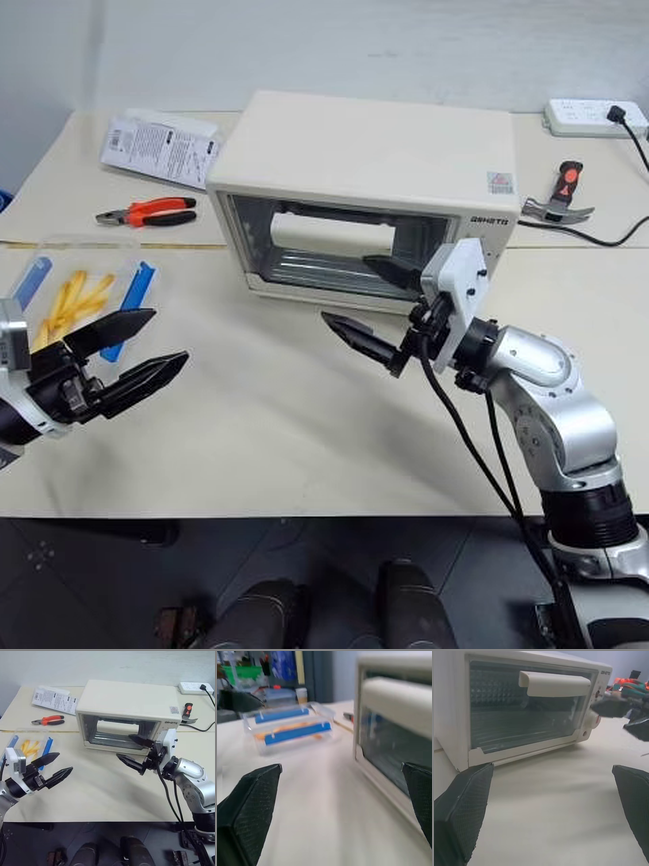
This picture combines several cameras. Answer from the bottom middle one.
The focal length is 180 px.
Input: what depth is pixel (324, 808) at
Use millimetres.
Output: 260 mm.
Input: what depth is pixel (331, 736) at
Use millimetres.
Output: 473 mm.
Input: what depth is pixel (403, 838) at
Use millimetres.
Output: 206 mm.
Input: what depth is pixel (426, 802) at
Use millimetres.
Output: 74 mm.
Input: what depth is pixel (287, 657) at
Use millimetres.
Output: 1052 mm.
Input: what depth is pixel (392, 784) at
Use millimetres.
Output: 239 mm.
